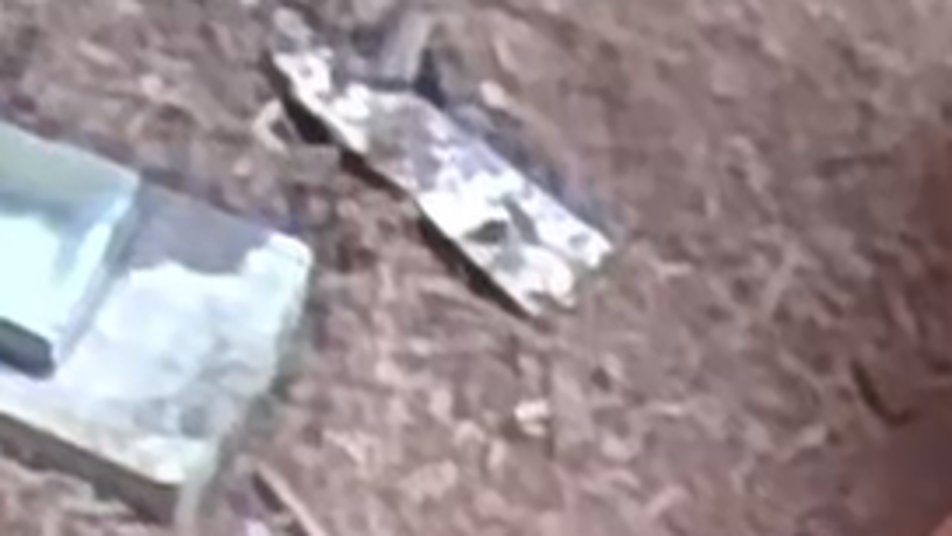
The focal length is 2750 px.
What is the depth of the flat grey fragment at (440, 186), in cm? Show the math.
Opposite edges: (271, 40), (579, 287)
True size ~ 10.1 cm
Apparent size = sqrt((579 - 271)**2 + (287 - 40)**2) = 395 px
Distance from the camera = focal length * true size / apparent size = 2750 * 10.1 / 395 = 70.3 cm
